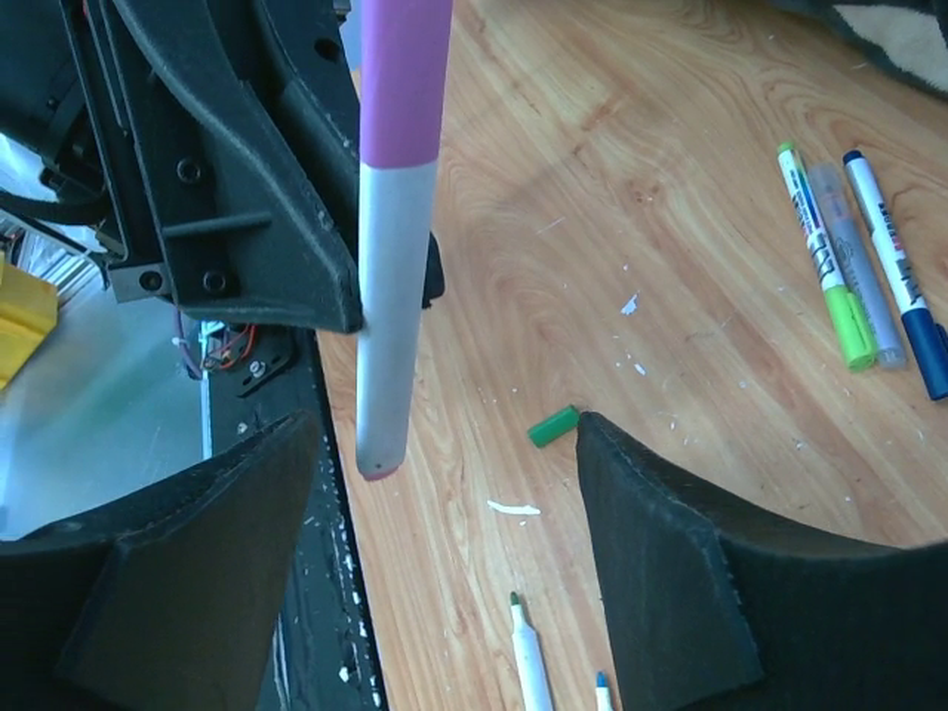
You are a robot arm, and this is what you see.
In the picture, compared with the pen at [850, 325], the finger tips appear lower.
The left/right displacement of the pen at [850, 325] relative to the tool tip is 18.5 centimetres to the right.
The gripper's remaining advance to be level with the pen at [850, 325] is 10.1 centimetres.
